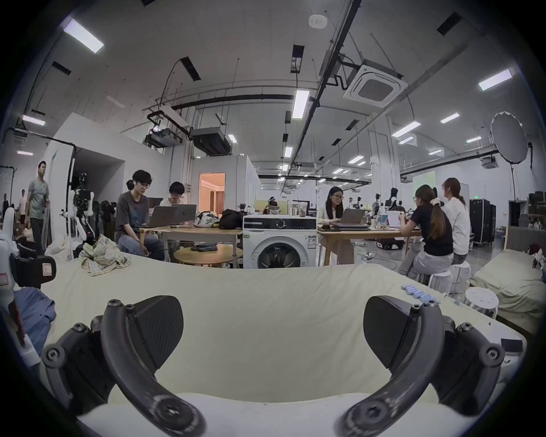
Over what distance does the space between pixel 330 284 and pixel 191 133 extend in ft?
18.876

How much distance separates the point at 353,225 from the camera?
1.279 m

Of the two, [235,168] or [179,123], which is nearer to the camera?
[179,123]

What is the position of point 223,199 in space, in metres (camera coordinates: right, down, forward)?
(-1.930, -0.746, 6.089)

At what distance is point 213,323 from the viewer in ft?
1.227

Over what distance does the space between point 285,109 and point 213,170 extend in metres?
3.796

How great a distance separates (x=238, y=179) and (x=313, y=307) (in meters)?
6.027

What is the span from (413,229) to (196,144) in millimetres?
5940

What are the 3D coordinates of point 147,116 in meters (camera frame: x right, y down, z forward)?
(-3.676, -3.000, 3.161)

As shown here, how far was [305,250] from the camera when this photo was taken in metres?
1.243

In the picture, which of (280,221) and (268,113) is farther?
(268,113)

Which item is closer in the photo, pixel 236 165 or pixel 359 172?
pixel 236 165

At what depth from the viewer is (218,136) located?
181.70 inches

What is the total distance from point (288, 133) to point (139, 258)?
7.768 meters

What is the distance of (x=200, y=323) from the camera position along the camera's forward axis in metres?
0.366

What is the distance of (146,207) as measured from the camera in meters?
1.483

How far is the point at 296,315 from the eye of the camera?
431mm

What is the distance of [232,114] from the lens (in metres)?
5.665

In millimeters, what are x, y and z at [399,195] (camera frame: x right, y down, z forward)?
(4924, -924, 5028)

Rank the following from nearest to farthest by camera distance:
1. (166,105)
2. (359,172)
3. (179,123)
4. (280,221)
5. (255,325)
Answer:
(255,325), (280,221), (166,105), (179,123), (359,172)

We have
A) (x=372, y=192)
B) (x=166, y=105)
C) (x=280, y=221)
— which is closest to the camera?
(x=280, y=221)

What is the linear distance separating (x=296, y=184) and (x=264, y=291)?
765.7 centimetres

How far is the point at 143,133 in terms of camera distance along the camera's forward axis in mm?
3956
